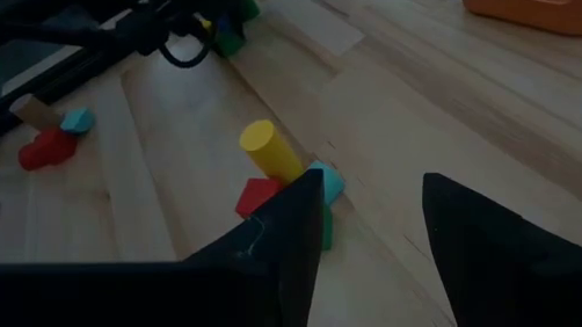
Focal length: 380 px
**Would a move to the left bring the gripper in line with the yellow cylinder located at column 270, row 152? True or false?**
True

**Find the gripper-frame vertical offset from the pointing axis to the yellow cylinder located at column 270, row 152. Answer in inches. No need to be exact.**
Down: 3 inches

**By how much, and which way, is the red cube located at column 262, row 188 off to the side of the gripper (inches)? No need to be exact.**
Left: 3 inches

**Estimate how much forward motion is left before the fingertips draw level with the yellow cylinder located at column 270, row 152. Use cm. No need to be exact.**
16 centimeters

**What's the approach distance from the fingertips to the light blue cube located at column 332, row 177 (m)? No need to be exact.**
0.17 meters

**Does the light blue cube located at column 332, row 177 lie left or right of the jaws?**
Left

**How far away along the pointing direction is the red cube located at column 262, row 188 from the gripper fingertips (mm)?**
158 millimeters

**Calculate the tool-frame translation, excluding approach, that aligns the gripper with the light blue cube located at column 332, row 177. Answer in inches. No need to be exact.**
Left: 1 inch, down: 4 inches

